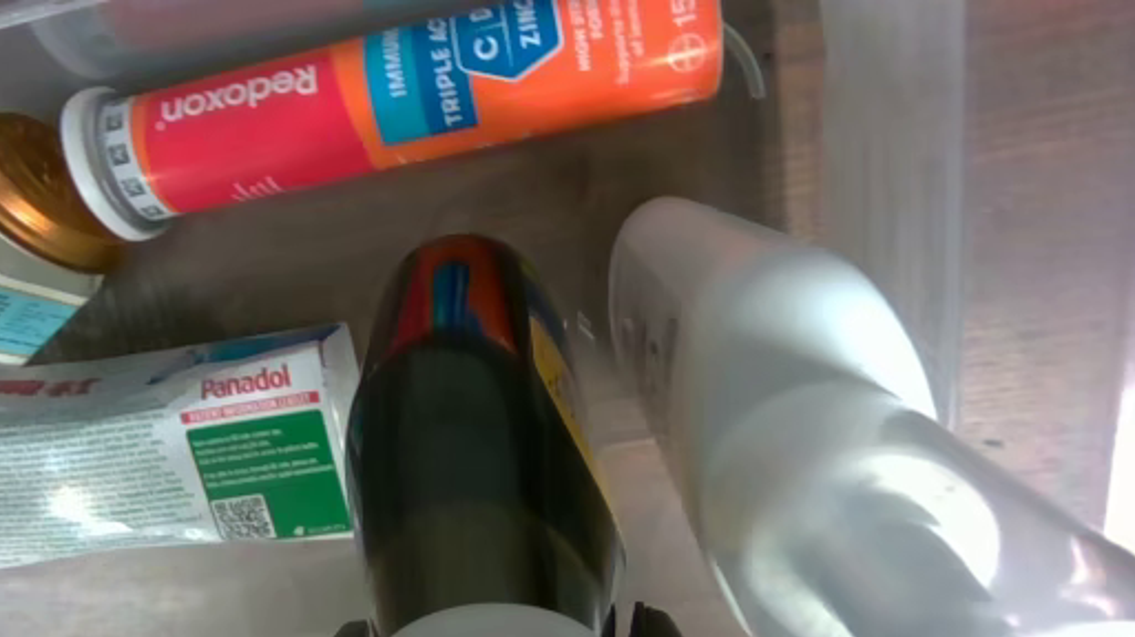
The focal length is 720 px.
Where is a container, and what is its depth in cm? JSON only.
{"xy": [516, 69], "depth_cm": 14.2}
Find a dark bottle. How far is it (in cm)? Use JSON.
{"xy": [485, 527], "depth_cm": 8.2}
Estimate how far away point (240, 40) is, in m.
0.161
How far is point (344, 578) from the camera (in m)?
0.226
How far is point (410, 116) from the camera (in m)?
0.147
